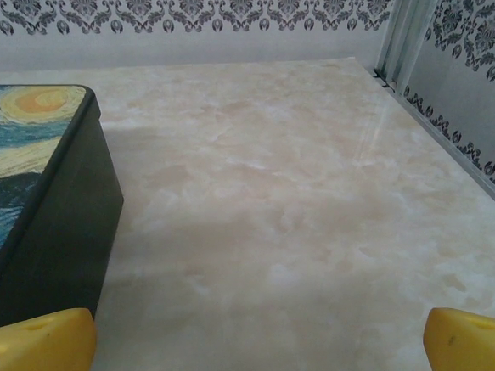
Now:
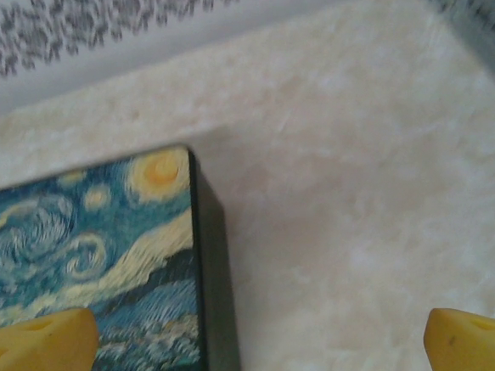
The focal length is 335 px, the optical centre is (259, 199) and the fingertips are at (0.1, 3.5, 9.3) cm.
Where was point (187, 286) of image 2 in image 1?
[4, 215]
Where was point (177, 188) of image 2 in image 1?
[53, 117]
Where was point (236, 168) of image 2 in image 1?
[152, 165]
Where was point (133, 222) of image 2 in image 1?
out of view
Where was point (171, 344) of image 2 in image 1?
out of view
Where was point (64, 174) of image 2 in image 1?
out of view
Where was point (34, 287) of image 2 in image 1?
out of view
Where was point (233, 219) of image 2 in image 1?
[131, 214]
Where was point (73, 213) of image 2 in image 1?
out of view
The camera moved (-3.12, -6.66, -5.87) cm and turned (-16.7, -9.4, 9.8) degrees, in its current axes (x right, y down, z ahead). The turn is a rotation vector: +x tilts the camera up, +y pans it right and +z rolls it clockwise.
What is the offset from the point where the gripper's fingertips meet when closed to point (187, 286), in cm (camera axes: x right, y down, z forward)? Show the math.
In image 1: (4, 215)
Lens distortion: small
Corrected for the turn = (4, 215) rotated by (16.7, 9.4, -9.8) degrees = (77, 155)
Disparity in y = 155 - 286 = -131 px
Pixels from centre = 155 - 199 = -44 px
Depth = (focal length × move down - pixels from centre × move ahead) / disparity = (335 × (-6.66) - (-44) × (-5.87)) / (-131) = (-2231.1 - 258.28) / (-131) = -2489.38 / (-131) = 19.0 cm
Right of the camera = (x - centre x) × depth / focal length = (187 - 259) × 19.0 / 335 = -4.1 cm
Down from the camera = (y - centre y) × depth / focal length = (286 - 199) × 19.0 / 335 = 4.9 cm
From the fingertips = (right, down, depth) - fingertips = (-4.1, 4.9, 19.0) - (0.1, 3.5, 9.3) = (-4.2, 1.4, 9.7) cm
Would the fingertips close on that exact spot? no
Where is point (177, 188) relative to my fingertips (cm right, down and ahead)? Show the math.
In image 1: (53, 117)
Lens distortion: small
Corrected for the turn = (53, 117) rotated by (16.7, 9.4, -9.8) degrees = (87, 50)
Disparity in y = 50 - 188 = -138 px
Pixels from centre = 50 - 199 = -149 px
Depth = (focal length × move down - pixels from centre × move ahead) / disparity = (335 × (-6.66) - (-149) × (-5.87)) / (-138) = (-2231.1 - 874.63) / (-138) = -3105.73 / (-138) = 22.5 cm
Right of the camera = (x - centre x) × depth / focal length = (177 - 259) × 22.5 / 335 = -5.5 cm
Down from the camera = (y - centre y) × depth / focal length = (188 - 199) × 22.5 / 335 = -0.7 cm
From the fingertips = (right, down, depth) - fingertips = (-5.5, -0.7, 22.5) - (0.1, 3.5, 9.3) = (-5.6, -4.2, 13.2) cm
Would the fingertips close on that exact spot? no
